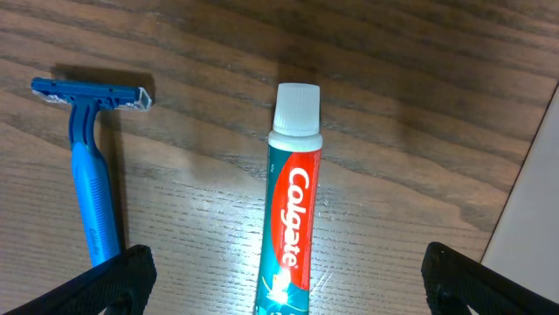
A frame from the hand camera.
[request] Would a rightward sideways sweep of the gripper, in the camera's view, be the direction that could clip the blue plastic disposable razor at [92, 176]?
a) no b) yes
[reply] a) no
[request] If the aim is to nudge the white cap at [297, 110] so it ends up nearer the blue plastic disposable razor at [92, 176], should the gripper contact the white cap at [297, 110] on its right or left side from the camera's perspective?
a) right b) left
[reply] a) right
